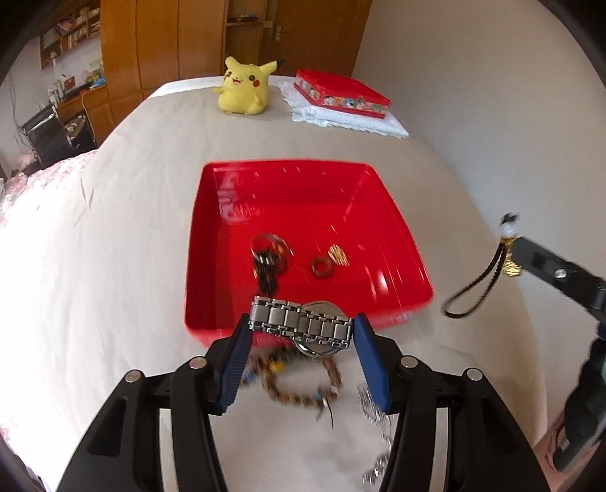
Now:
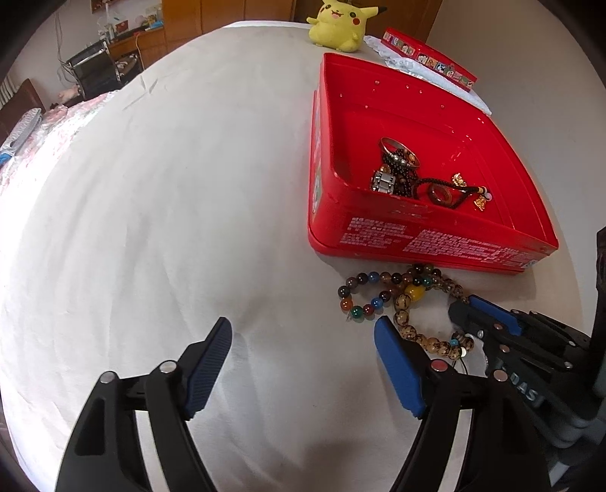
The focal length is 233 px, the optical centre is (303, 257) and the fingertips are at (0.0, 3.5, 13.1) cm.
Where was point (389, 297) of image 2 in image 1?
[258, 372]
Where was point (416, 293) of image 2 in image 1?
[276, 368]
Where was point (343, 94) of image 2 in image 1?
[224, 198]
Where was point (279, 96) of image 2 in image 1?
[182, 206]
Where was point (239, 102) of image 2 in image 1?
[151, 220]
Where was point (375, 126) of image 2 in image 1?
[257, 220]
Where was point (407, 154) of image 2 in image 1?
[276, 249]
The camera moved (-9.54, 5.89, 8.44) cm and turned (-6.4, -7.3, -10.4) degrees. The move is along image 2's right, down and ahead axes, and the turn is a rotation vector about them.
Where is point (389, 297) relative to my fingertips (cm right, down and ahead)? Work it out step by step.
Match in image 1: (258, 372)
Lens distortion: too large to triangulate
Depth by eye ≈ 14.7 cm
Right of the camera ≈ 5.8 cm
Down from the camera ≈ 2.7 cm
From the fingertips = (right, down, depth) − fingertips = (5.8, 2.7, 14.7) − (0.0, 3.5, 13.1) = (5.8, -0.8, 1.6) cm
Between the fingers? no
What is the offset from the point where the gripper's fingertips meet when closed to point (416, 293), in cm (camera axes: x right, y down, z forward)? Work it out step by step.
Match in image 1: (276, 368)
Lens distortion: too large to triangulate
Depth by eye ≈ 14.6 cm
Right of the camera ≈ 7.8 cm
Down from the camera ≈ 2.5 cm
From the fingertips = (right, down, depth) − fingertips = (7.8, 2.5, 14.6) − (0.0, 3.5, 13.1) = (7.8, -1.0, 1.5) cm
Between the fingers? no
